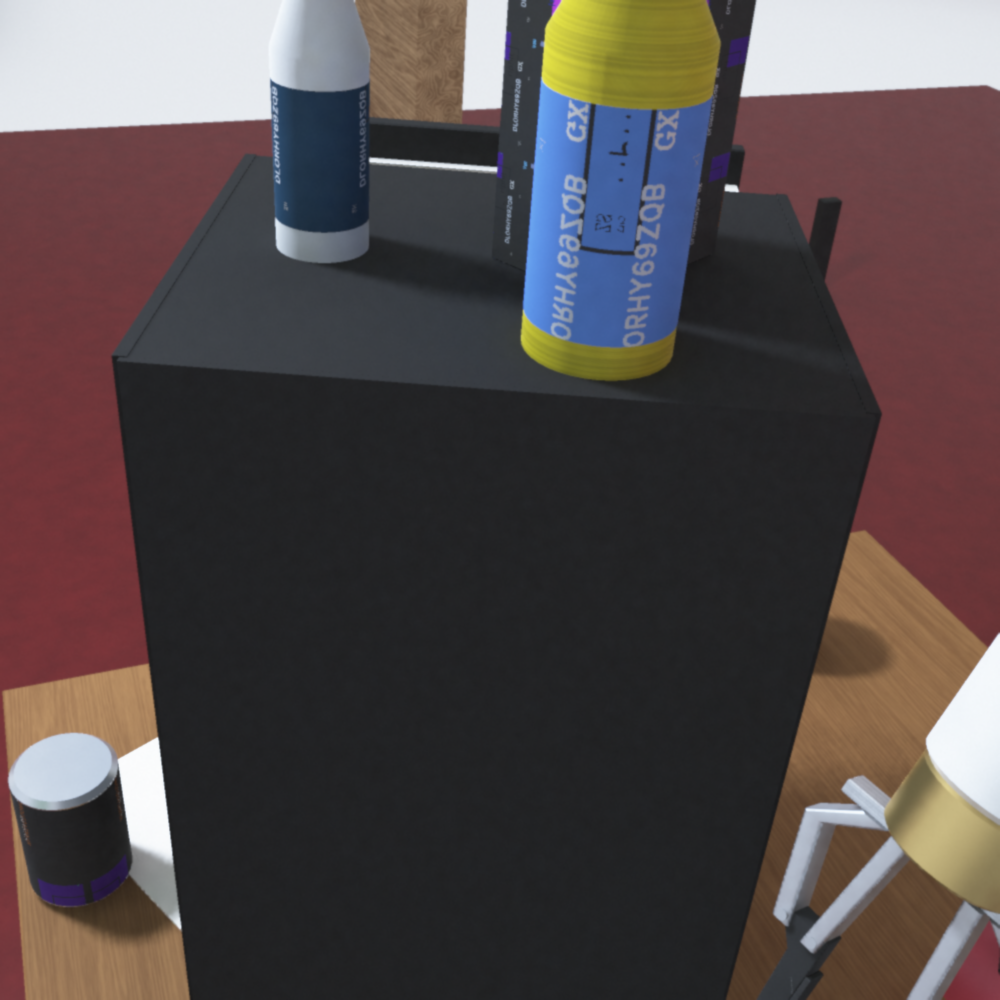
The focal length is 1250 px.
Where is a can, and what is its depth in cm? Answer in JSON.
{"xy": [71, 819], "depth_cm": 86.2}
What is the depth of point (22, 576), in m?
2.53
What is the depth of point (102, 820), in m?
0.88
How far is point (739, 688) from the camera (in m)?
0.58
